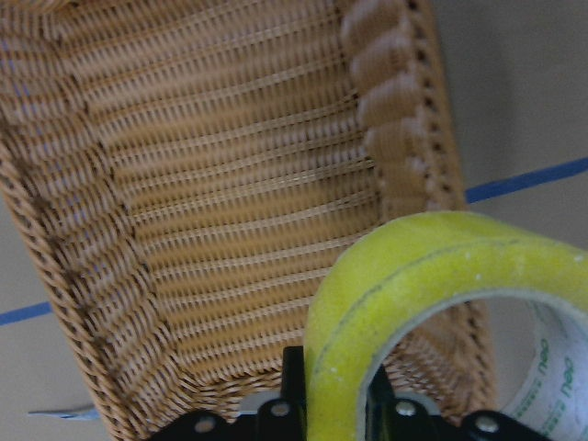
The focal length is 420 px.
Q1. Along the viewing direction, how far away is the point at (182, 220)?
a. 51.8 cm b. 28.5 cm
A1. b

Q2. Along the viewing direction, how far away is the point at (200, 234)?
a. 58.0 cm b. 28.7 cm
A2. b

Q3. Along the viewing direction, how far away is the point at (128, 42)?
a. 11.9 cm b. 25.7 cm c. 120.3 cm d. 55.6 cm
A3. b

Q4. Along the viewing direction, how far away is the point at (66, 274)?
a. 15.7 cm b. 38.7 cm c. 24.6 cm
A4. c

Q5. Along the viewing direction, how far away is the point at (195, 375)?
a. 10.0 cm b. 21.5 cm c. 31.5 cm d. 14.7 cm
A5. c

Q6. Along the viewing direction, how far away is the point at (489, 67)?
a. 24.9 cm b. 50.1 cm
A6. a

